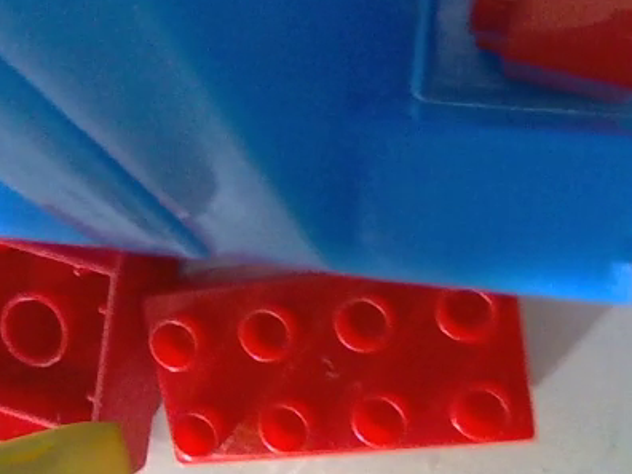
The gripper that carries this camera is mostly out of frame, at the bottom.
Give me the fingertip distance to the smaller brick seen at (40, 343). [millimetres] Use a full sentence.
The gap from the gripper tips to the smaller brick seen at (40, 343) is around 70 millimetres.
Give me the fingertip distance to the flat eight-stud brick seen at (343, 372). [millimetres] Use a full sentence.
The gap from the gripper tips to the flat eight-stud brick seen at (343, 372) is around 18 millimetres.
